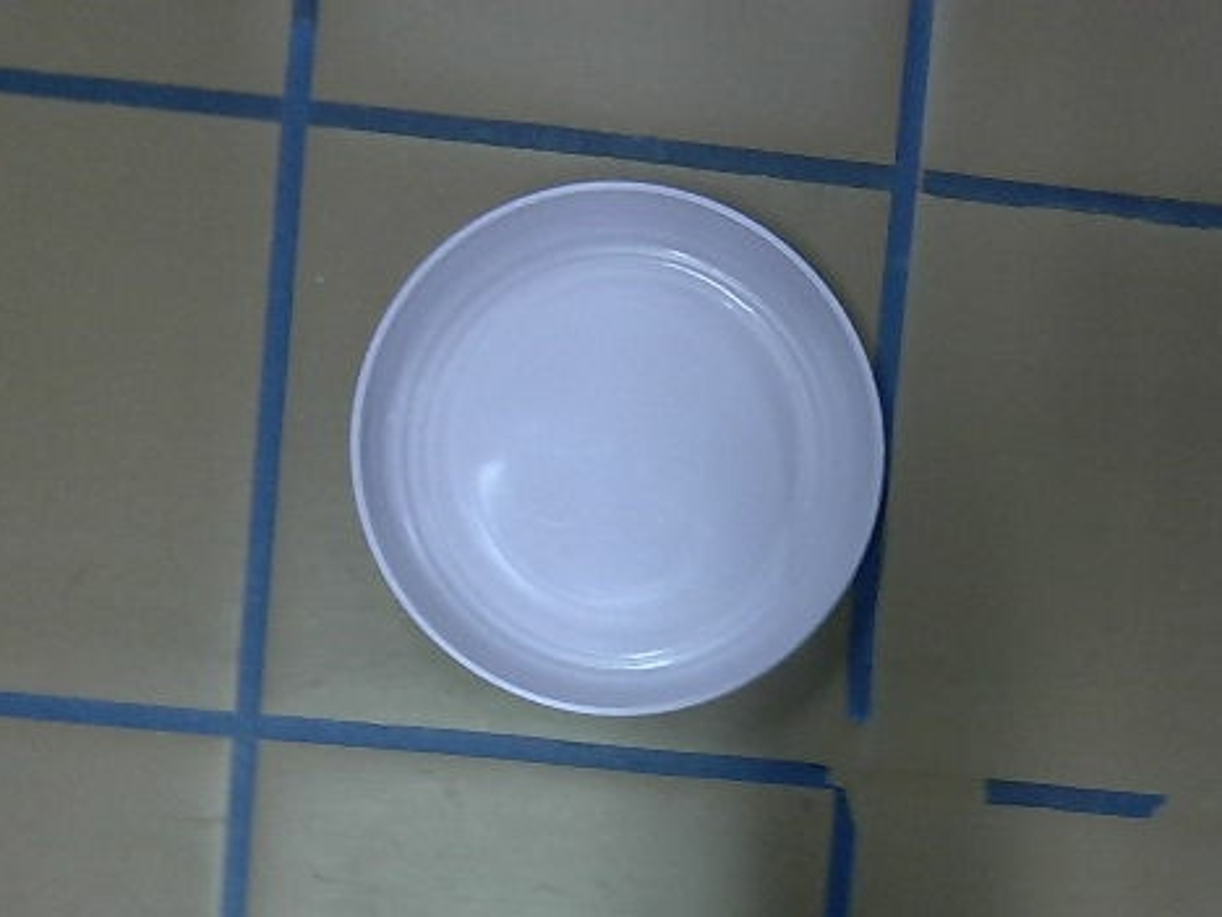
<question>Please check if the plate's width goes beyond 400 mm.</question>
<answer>Nope.</answer>
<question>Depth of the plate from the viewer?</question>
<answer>478 mm.</answer>
